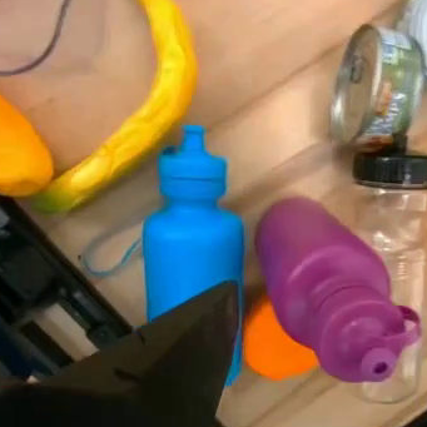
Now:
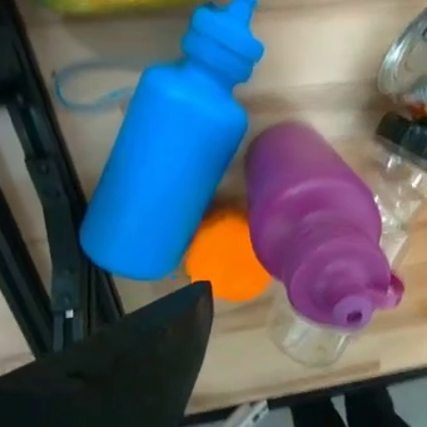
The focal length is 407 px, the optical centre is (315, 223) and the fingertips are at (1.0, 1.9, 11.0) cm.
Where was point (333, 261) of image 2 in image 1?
[347, 324]
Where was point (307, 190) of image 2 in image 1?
[308, 266]
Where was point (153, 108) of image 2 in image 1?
[162, 249]
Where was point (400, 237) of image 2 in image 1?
[417, 256]
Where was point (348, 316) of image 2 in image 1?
[374, 369]
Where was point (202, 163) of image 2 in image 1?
[219, 275]
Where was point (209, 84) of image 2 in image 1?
[195, 212]
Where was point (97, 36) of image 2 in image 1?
[99, 211]
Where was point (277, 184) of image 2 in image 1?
[282, 270]
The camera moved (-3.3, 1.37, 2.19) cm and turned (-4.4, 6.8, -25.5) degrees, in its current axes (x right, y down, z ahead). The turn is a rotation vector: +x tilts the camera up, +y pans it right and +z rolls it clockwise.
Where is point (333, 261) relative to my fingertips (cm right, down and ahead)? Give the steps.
Same point in image 1: (347, 324)
Lens distortion: small
With the camera's turn undone = (347, 324) rotated by (4.4, -6.8, 25.5) degrees = (261, 286)
Disparity in x = 261 − 333 = -72 px
Pixels from centre = 261 − 315 = -54 px
Depth = (focal length × move right − pixels from centre × move ahead) ÷ disparity = (407 × (-3.3) − (-54) × 2.19) ÷ (-72) = (-1343.1 − (-118.26)) ÷ (-72) = -1224.84 ÷ (-72) = 17.0 cm
Right of the camera = (x − centre x) × depth ÷ focal length = (333 − 315) × 17.0 ÷ 407 = 0.8 cm
Down from the camera = (y − centre y) × depth ÷ focal length = (261 − 223) × 17.0 ÷ 407 = 1.6 cm
From the fingertips = (right, down, depth) − fingertips = (0.8, 1.6, 17.0) − (1.0, 1.9, 11.0) = (-0.2, -0.3, 6.0) cm
Between the fingers? no
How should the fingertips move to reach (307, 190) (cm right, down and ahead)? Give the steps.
Same point in image 1: (308, 266)
Lens distortion: small
With the camera's turn undone = (308, 266) rotated by (4.4, -6.8, 25.5) degrees = (250, 218)
Disparity in x = 250 − 307 = -57 px
Pixels from centre = 250 − 315 = -65 px
Depth = (focal length × move right − pixels from centre × move ahead) ÷ disparity = (407 × (-3.3) − (-65) × 2.19) ÷ (-57) = (-1343.1 − (-142.35)) ÷ (-57) = -1200.75 ÷ (-57) = 21.1 cm
Right of the camera = (x − centre x) × depth ÷ focal length = (307 − 315) × 21.1 ÷ 407 = -0.4 cm
Down from the camera = (y − centre y) × depth ÷ focal length = (190 − 223) × 21.1 ÷ 407 = -1.7 cm
From the fingertips = (right, down, depth) − fingertips = (-0.4, -1.7, 21.1) − (1.0, 1.9, 11.0) = (-1.4, -3.6, 10.1) cm
Between the fingers? no
